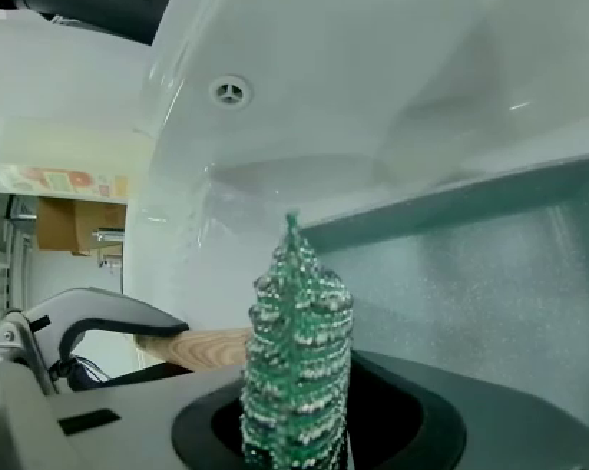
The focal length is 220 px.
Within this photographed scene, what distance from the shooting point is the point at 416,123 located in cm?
12.3

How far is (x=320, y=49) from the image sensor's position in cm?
9.5

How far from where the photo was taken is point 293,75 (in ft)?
0.368

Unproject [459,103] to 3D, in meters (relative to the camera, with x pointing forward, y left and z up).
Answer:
(0.098, -0.096, 0.082)

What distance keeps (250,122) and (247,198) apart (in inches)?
3.44

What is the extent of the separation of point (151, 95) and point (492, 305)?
0.350 m

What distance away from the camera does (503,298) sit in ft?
0.260

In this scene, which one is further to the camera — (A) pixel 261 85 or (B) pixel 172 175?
(B) pixel 172 175

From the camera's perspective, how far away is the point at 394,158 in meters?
0.149

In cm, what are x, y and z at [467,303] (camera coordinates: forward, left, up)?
(9.1, -9.2, -3.6)

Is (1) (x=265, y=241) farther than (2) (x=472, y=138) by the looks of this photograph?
Yes

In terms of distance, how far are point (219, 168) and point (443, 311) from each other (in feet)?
0.705

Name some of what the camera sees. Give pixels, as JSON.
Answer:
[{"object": "green mesh scrubber", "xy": [298, 344]}]

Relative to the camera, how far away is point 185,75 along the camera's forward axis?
114 mm

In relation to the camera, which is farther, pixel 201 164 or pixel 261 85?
pixel 201 164

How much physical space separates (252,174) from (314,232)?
0.109m

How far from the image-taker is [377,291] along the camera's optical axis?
0.122 meters

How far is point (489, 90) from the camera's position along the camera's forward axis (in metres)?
0.082
